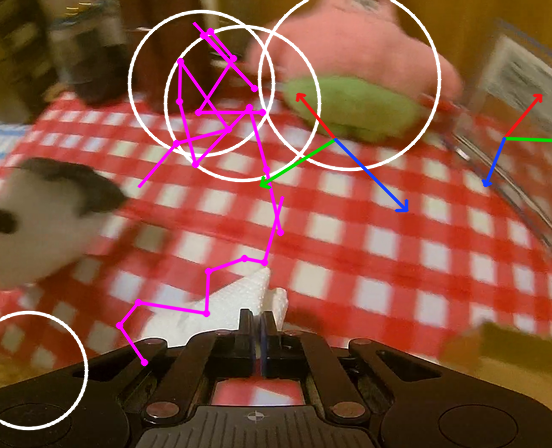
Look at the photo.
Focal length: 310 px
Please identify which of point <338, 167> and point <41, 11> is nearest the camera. Point <338, 167>.
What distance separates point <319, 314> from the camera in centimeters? 23.8 centimeters.
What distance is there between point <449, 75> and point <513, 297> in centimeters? 24.0 centimeters.
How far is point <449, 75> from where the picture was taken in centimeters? 28.8 centimeters.
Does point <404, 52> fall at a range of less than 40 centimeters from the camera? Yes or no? Yes.
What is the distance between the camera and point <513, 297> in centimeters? 23.2 centimeters.
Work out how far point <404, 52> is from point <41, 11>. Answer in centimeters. 219.5 centimeters.
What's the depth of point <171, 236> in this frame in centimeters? 28.6 centimeters.
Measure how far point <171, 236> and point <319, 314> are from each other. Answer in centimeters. 15.1 centimeters.
